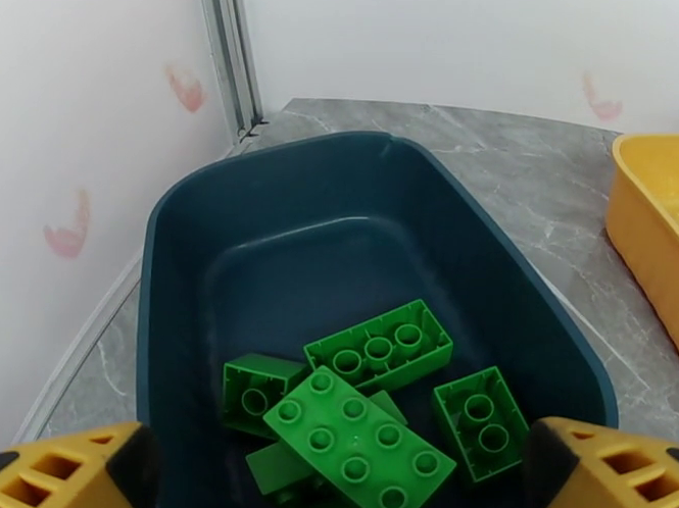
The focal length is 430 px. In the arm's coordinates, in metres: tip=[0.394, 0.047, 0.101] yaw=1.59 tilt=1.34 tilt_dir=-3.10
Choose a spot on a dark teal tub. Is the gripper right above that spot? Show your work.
Dark teal tub: at (284, 195)
Going straight down, the gripper lands at: (360, 492)
Gap right in the picture: about -0.045 m
Gap up in the picture: about 0.191 m
Picture right, in the arm's axes = (cos(yaw), sin(yaw)) = (cos(1.59), sin(1.59)) = (-0.019, 1.000)
Picture up, in the arm's axes = (-sin(yaw), cos(yaw)) = (-1.000, -0.019)
Move = gap right * picture right + gap up * picture up = -0.045 * (-0.019, 1.000) + 0.191 * (-1.000, -0.019) = (-0.190, -0.049) m
Goal = tip + move = (0.394, 0.047) + (-0.190, -0.049) = (0.204, -0.002) m
Distance to move = sqrt((-0.190)^2 + (-0.049)^2) = 0.196 m
Lined up (within 0.02 m)? 0.196 >= 0.02, so no
